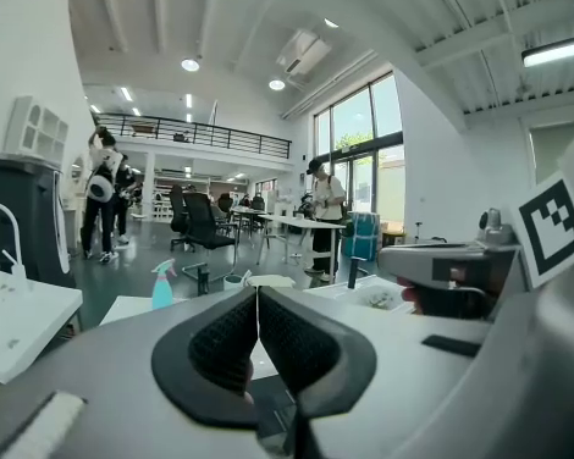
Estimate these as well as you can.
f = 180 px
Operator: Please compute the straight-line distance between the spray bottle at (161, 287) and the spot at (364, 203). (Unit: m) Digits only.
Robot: 4.84
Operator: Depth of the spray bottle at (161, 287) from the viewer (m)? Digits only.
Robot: 0.55
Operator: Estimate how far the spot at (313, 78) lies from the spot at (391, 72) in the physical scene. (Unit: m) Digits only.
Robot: 2.60
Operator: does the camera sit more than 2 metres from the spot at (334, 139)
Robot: Yes
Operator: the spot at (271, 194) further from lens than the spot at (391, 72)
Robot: Yes
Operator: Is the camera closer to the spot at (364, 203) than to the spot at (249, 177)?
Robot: Yes
